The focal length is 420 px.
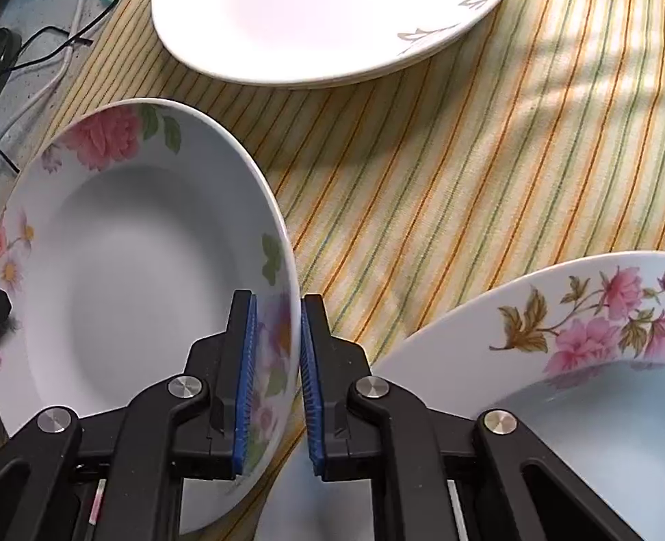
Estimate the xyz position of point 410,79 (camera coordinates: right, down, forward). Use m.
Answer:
(0.031, -0.070, 0.145)

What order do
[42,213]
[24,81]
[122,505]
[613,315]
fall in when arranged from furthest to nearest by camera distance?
[24,81], [42,213], [613,315], [122,505]

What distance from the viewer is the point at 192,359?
0.092 meters

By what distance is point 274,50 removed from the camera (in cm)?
15.7

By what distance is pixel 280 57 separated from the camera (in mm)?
153

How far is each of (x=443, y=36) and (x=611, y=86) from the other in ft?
0.232

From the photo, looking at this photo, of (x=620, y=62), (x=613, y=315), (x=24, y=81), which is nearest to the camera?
(x=613, y=315)

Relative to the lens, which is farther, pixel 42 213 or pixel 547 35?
pixel 42 213

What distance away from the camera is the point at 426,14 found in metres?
0.143

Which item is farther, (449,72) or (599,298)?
(449,72)

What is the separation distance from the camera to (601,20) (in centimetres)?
12.3

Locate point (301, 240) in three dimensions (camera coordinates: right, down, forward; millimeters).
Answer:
(-11, -11, 151)

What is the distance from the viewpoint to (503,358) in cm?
10.6

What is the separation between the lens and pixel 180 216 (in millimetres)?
154

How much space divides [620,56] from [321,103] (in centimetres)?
12.5

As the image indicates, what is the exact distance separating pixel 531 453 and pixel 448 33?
116mm

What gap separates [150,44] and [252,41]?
79 millimetres

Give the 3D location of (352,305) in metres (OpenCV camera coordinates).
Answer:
(0.007, 0.012, 0.144)

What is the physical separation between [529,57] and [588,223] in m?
0.064

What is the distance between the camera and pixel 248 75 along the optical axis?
0.132m

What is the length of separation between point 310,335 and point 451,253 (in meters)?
0.059

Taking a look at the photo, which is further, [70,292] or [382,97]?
[70,292]

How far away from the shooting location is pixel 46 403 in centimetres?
16.0
